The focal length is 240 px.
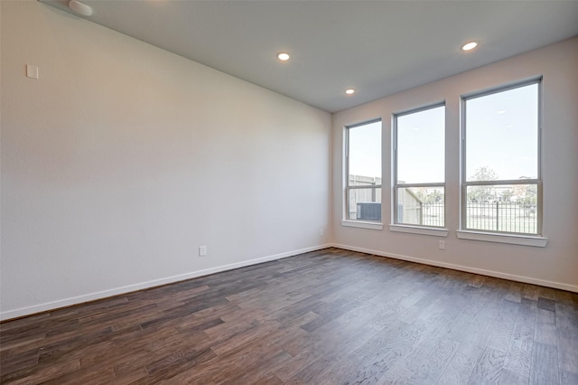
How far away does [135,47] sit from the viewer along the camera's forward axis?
113 inches

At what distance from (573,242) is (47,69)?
234 inches

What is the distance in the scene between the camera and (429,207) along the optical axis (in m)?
4.06

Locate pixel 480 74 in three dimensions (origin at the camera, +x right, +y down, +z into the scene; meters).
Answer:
(2.73, -1.68, 3.45)

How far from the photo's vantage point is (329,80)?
3.87m

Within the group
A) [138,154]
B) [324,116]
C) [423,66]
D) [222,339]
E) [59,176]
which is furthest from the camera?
[324,116]

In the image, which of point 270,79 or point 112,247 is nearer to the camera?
point 112,247

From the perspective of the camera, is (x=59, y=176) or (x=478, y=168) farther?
(x=478, y=168)

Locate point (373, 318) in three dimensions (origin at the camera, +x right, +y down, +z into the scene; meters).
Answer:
(0.77, 1.15, 2.22)

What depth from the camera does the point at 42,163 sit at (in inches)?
92.1

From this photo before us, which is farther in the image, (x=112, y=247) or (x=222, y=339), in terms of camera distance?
(x=112, y=247)

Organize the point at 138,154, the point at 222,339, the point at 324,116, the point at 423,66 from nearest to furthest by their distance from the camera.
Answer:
the point at 222,339 < the point at 138,154 < the point at 423,66 < the point at 324,116

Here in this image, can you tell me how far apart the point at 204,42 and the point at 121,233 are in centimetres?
244

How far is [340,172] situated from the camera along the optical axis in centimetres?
527

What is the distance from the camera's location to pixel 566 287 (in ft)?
9.29

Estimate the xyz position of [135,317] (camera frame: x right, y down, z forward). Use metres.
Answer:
(-1.42, 1.15, 2.23)

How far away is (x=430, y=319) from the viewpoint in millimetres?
2203

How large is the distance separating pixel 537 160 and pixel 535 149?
0.49 ft

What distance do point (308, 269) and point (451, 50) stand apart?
3491mm

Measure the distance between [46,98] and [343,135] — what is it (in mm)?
4588

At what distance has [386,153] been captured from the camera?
14.8 ft

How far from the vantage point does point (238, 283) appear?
3104mm

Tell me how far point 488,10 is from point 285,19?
2.00 meters
